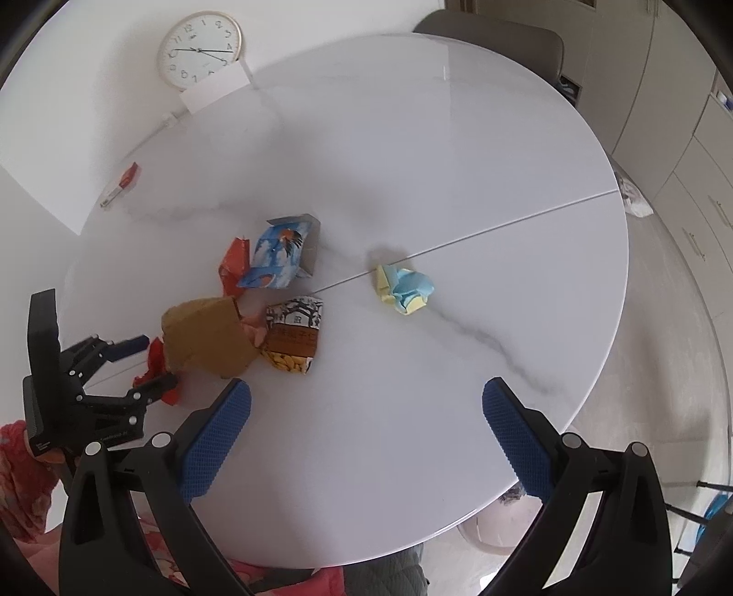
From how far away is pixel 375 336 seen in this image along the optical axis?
9.14 inches

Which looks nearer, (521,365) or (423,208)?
(521,365)

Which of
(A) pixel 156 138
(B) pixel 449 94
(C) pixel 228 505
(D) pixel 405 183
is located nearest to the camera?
(C) pixel 228 505

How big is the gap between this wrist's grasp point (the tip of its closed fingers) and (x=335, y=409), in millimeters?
102

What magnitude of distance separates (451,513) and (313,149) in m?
0.435

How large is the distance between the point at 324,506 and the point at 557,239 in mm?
325

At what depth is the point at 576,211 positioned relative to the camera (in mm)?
239

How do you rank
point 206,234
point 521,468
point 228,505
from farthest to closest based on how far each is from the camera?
1. point 206,234
2. point 228,505
3. point 521,468

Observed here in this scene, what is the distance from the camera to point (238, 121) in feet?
1.459

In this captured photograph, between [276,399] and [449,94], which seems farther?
[449,94]

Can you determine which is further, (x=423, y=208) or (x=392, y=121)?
(x=392, y=121)

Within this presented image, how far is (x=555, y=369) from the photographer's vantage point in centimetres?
19.2

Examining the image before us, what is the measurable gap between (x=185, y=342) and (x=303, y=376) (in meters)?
0.106

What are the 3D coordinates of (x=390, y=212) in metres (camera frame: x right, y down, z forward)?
(0.025, -0.091, 0.277)

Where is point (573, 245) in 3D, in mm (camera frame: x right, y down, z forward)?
(211, -58, 227)

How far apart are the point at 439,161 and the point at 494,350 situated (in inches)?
8.71

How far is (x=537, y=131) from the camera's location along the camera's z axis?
0.296 meters

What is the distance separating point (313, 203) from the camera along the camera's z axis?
30.2 centimetres

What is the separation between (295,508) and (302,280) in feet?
0.686

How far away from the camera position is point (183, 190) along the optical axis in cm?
38.5

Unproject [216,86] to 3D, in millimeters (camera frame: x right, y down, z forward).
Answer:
(-403, -578, 516)

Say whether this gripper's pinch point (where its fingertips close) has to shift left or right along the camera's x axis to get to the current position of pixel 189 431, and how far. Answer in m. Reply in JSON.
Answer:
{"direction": "left", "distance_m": 0.057}

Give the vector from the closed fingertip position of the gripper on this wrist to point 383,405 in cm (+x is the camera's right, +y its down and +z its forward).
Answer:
(1.3, 4.3, 8.1)

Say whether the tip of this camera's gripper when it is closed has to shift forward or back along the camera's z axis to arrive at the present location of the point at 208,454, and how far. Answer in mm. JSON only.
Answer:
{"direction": "back", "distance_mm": 58}

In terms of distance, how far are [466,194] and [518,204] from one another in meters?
0.059

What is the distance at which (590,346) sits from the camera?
190 mm

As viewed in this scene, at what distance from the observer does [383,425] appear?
0.668ft
